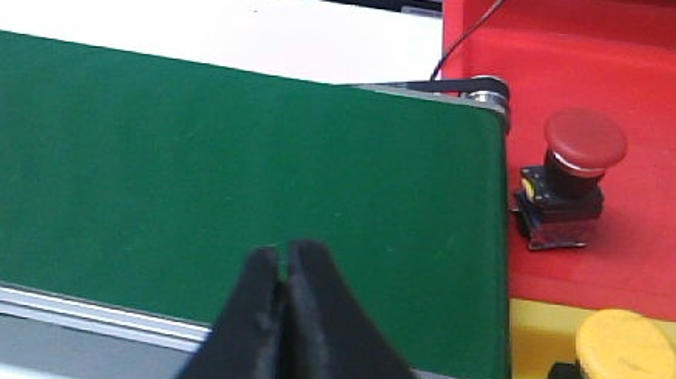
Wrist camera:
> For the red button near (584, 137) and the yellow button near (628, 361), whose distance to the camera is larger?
The red button sits farther back.
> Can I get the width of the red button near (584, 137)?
0.037m, roughly.
